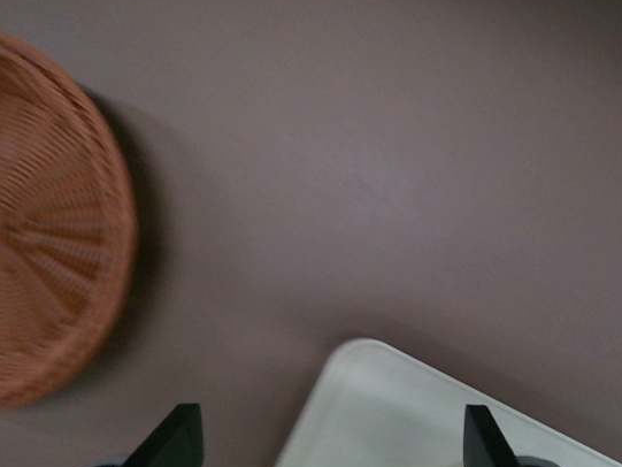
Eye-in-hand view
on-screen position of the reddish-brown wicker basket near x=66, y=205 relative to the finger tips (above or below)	above
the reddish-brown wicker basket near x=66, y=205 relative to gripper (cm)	24.0 left, 6.9 up, 22.2 forward
